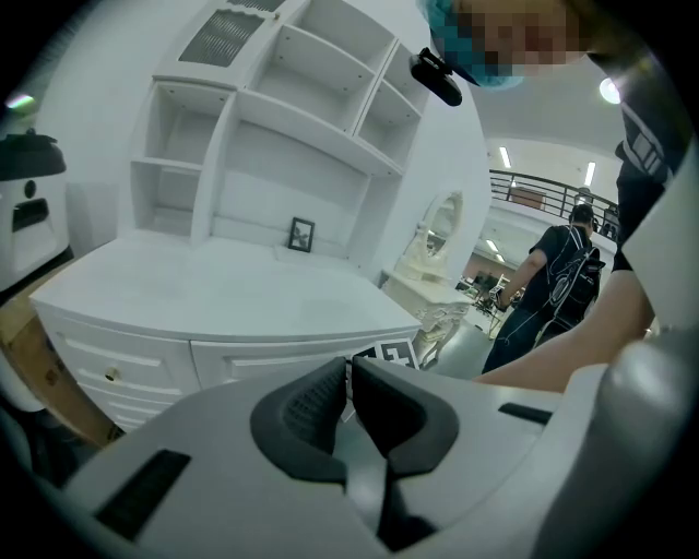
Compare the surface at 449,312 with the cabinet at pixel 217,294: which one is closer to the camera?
It looks like the cabinet at pixel 217,294 is nearer.

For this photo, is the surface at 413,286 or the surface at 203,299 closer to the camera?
I'd say the surface at 203,299.

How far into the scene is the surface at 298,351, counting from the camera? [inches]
The depth is 12.4 in.

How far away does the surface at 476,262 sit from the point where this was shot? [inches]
207.0 in or so.

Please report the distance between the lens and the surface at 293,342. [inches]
11.7 in.

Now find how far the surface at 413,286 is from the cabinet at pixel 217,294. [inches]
I'd say 41.1 in.

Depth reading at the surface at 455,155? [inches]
Close to 44.0 in.

